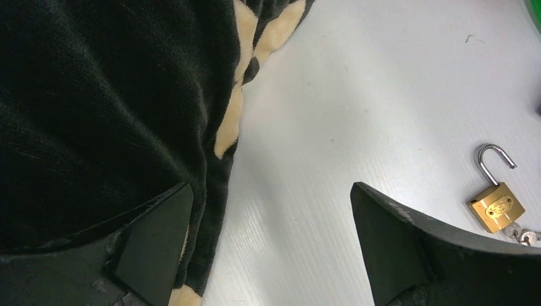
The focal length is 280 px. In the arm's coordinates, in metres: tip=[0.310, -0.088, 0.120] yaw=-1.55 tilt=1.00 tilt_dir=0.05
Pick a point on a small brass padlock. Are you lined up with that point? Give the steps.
Small brass padlock: at (496, 208)
Spot straight below the gripper: (277, 187)
Gap right in the image: about 0.197 m
Gap up in the image: about -0.020 m
Image right, in the arm's axes = (cos(yaw), sin(yaw)) = (cos(-1.55), sin(-1.55)) = (0.021, -1.000)
Image up, in the arm's axes = (-sin(yaw), cos(yaw)) = (1.000, 0.021)
Move = gap right * image right + gap up * image up = 0.197 * (0.021, -1.000) + (-0.020) * (1.000, 0.021) = (-0.016, -0.197) m
Goal = tip + move = (0.310, -0.088) + (-0.016, -0.197) = (0.294, -0.285) m
Distance to move = sqrt((-0.016)^2 + (-0.197)^2) = 0.198 m
Lined up (within 0.02 m)? 0.198 >= 0.02, so no
